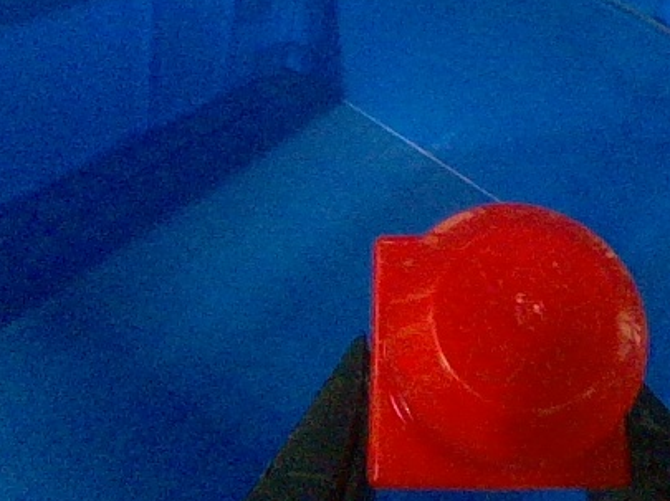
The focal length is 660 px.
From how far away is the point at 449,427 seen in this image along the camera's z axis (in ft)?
0.23

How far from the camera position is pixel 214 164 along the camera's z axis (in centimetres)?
42.6

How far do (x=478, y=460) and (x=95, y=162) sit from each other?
1.217 feet

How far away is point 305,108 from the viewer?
481 mm

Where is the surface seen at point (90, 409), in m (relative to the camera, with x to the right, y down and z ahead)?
(-0.107, 0.070, 0.313)

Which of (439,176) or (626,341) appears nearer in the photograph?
(626,341)

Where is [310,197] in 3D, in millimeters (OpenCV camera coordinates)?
(-16, -34, 428)

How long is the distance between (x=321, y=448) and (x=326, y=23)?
1.423 feet

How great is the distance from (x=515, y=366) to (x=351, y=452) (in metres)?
0.02

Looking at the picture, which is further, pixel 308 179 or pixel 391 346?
pixel 308 179

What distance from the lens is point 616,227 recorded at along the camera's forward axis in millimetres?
416

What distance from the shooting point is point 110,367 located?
12.90 inches

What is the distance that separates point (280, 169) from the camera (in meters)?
0.44

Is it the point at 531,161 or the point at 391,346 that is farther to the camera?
the point at 531,161

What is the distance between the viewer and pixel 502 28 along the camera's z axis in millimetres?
396

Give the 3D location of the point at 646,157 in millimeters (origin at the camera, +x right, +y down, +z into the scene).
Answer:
(187, -56, 380)

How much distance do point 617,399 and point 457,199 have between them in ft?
1.30

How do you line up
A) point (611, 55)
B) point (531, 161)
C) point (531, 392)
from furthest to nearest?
point (531, 161)
point (611, 55)
point (531, 392)

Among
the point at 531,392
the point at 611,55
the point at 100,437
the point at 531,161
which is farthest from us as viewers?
the point at 531,161

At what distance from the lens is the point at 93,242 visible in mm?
369

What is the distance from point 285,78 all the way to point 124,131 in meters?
0.14

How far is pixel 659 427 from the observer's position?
0.08m

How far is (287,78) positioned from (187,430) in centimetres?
28.0
